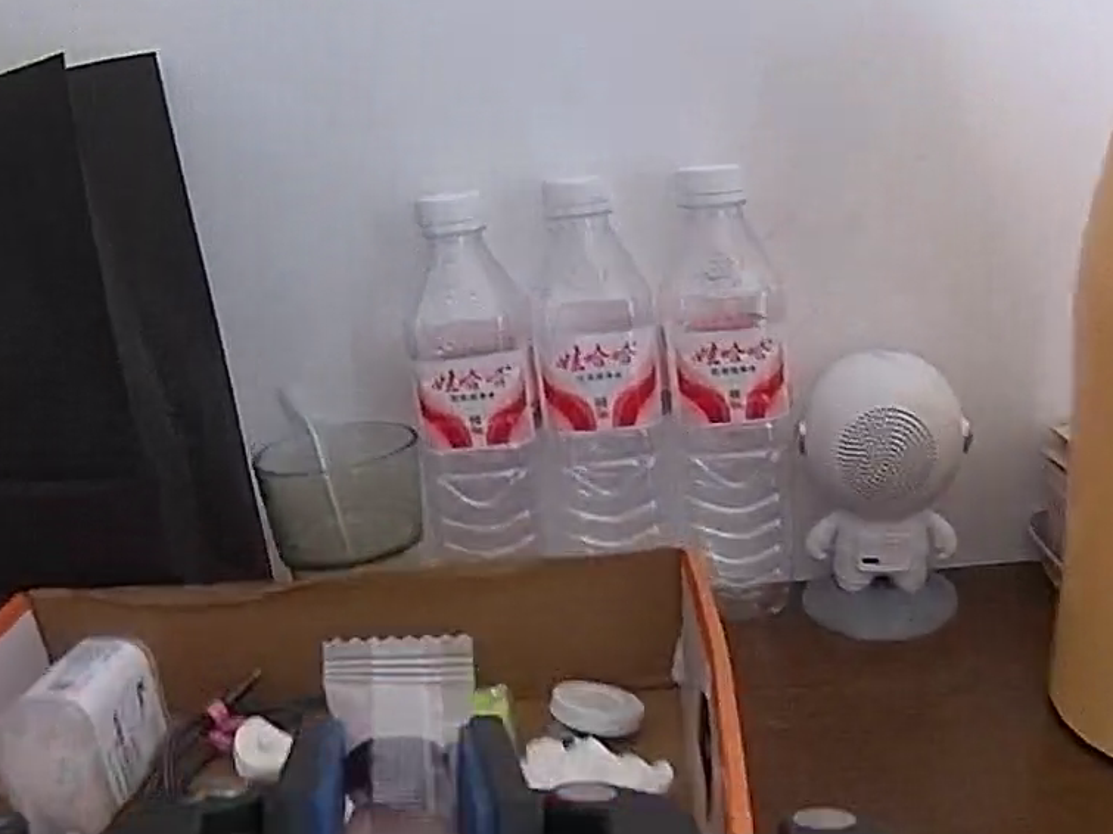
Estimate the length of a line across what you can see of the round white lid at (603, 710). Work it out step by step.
Physical size ≈ 4.0 cm
Edge pixels: (550, 701), (643, 718)
Size in pixels = sqrt((643 - 550)^2 + (718 - 701)^2) = 95 px
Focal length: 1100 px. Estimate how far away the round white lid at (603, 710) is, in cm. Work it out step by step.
Depth = focal length * physical size / size in pixels = 1100 * 4.0 / 95 = 46.3 cm
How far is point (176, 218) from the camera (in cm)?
56.4
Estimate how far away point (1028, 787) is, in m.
0.369
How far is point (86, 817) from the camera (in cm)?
43.2
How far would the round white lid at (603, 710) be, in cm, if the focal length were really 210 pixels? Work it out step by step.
Depth = focal length * physical size / size in pixels = 210 * 4.0 / 95 = 8.8 cm
